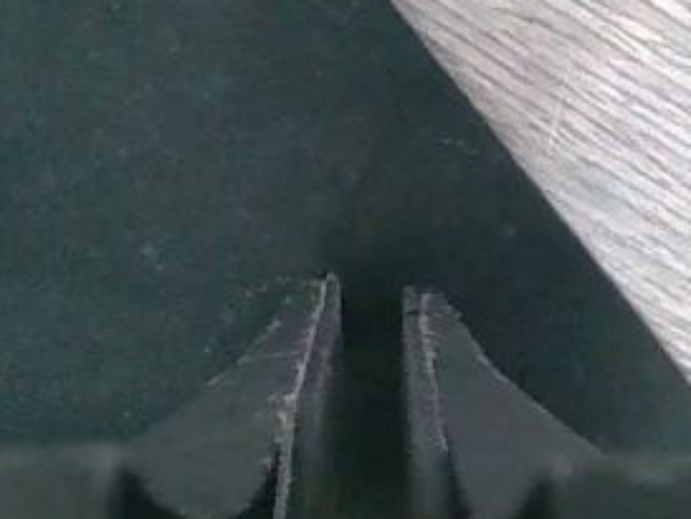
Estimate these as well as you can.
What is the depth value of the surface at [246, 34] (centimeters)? 13.9 cm
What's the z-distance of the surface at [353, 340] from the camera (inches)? 6.0 in
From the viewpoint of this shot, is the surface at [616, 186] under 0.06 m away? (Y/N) N
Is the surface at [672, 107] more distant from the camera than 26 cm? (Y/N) N
